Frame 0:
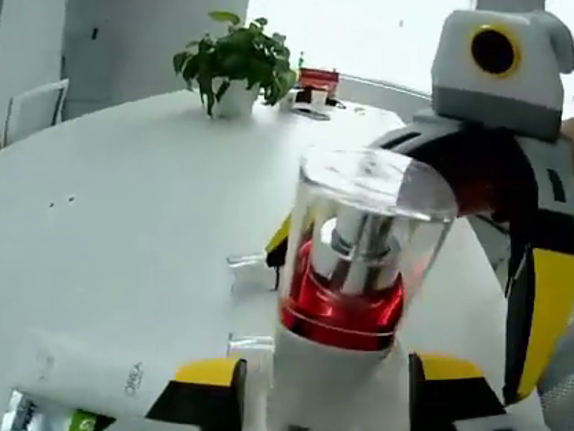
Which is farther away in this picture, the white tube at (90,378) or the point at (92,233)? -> The point at (92,233) is further away.
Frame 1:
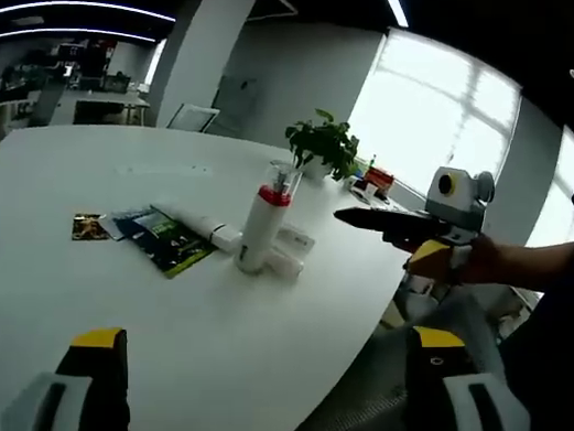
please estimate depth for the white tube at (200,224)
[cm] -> Around 35.9 cm.
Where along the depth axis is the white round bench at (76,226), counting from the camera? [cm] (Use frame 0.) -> Depth: 29.2 cm.
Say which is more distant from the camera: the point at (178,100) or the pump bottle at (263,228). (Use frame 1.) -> The point at (178,100).
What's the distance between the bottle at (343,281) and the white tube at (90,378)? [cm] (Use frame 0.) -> Around 19.9 cm.
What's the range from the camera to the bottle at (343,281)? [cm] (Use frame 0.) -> 7.0 cm from the camera.
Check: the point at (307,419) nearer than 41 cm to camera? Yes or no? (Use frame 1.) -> yes
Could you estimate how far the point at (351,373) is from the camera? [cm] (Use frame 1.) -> About 24.5 cm from the camera.
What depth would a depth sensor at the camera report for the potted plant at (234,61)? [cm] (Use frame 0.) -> Around 69.3 cm.
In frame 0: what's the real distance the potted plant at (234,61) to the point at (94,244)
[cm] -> They're about 61.4 cm apart.
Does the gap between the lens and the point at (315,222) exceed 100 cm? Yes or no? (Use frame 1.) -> no
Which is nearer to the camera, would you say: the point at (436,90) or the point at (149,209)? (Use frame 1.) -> The point at (149,209), by the look of it.
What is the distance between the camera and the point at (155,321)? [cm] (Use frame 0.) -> The camera is 20.5 cm from the point at (155,321).
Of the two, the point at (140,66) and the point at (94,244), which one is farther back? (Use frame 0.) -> The point at (140,66) is more distant.
